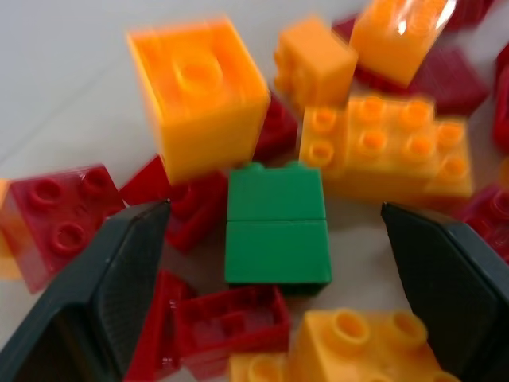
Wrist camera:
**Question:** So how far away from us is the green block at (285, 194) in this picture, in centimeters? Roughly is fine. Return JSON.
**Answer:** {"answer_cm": 10}

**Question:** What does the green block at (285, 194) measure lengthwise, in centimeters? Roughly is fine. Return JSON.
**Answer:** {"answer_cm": 3}

